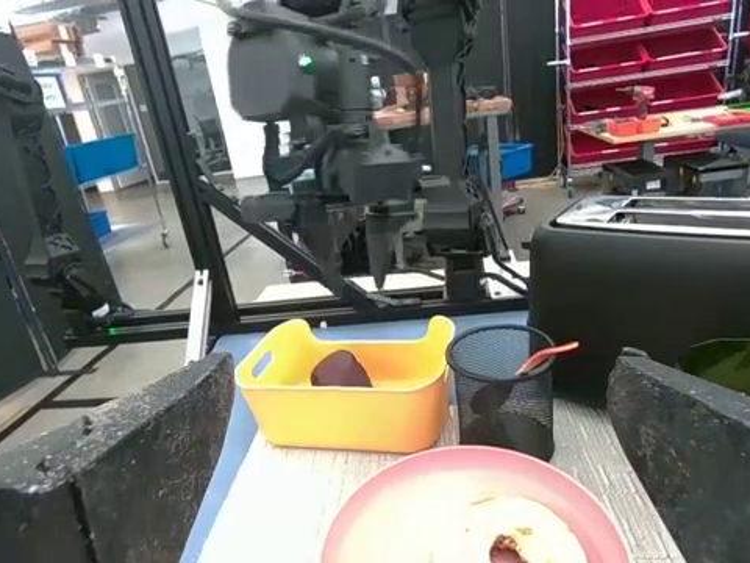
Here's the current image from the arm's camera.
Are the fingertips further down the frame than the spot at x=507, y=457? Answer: no
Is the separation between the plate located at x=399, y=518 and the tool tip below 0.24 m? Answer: no
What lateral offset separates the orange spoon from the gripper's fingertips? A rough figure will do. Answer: right by 0.13 m
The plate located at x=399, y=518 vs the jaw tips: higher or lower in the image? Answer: lower
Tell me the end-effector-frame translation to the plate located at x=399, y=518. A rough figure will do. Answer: right by 0.01 m, down by 0.24 m, forward by 0.19 m
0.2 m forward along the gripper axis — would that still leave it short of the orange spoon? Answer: yes
